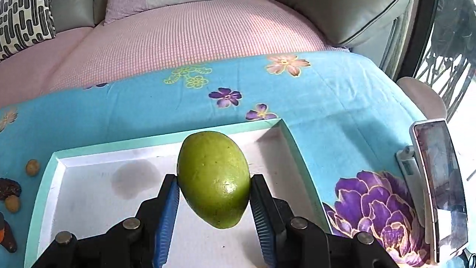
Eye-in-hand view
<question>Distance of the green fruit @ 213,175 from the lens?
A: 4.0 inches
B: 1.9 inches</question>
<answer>A</answer>
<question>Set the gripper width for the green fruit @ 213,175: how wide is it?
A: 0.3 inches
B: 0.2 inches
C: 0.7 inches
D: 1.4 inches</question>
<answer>D</answer>
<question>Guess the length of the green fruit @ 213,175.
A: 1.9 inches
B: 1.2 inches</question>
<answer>A</answer>
